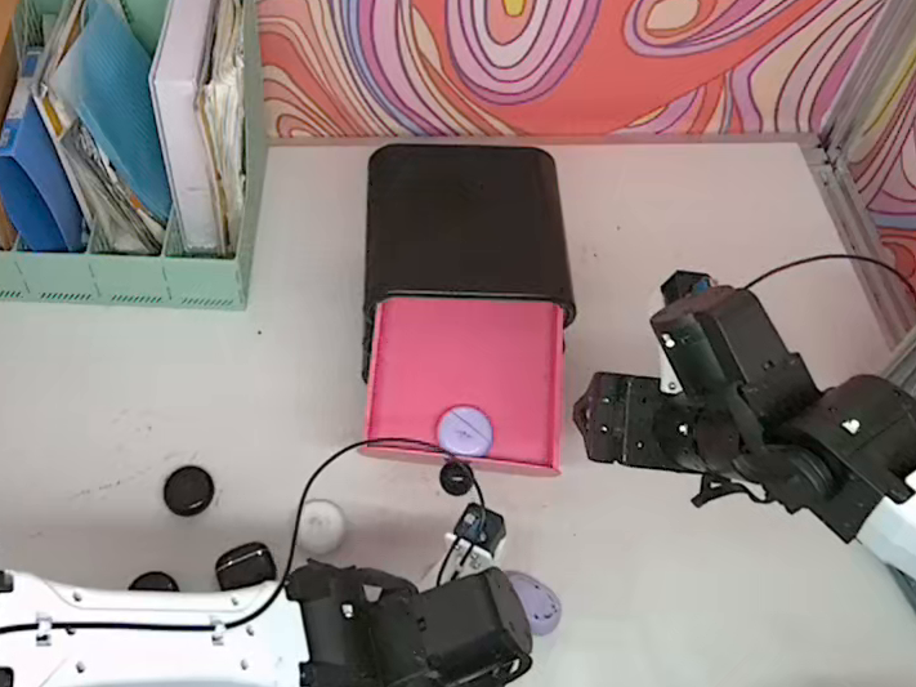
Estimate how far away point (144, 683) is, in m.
0.469
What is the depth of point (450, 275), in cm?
89.9
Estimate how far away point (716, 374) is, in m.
0.587
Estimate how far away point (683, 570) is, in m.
0.891
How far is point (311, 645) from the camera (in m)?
0.546
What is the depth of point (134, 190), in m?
1.005
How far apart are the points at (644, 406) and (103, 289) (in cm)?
60.8
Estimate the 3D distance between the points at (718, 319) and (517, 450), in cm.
32.0
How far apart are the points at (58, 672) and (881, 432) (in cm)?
44.7
